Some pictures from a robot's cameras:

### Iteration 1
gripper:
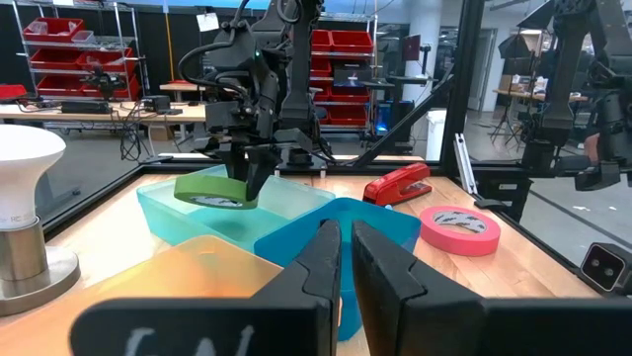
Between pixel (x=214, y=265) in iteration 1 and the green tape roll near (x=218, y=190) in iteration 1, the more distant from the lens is the green tape roll near (x=218, y=190) in iteration 1.

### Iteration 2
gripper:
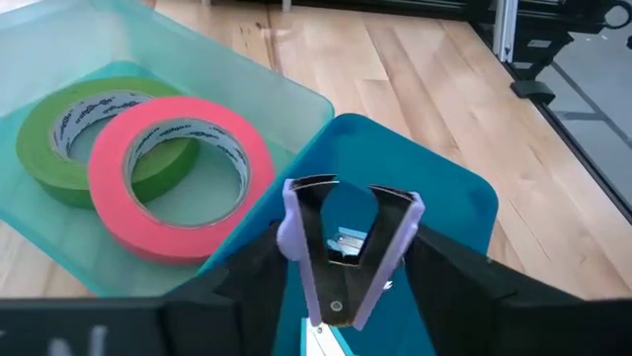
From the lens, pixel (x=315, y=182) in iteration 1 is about 0.724 metres away.
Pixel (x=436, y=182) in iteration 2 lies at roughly 0.232 metres from the camera.
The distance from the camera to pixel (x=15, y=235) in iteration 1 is 0.324 metres.
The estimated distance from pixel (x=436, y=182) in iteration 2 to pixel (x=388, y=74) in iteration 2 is 0.213 metres.
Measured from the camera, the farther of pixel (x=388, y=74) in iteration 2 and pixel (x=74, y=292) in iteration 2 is pixel (x=388, y=74) in iteration 2.
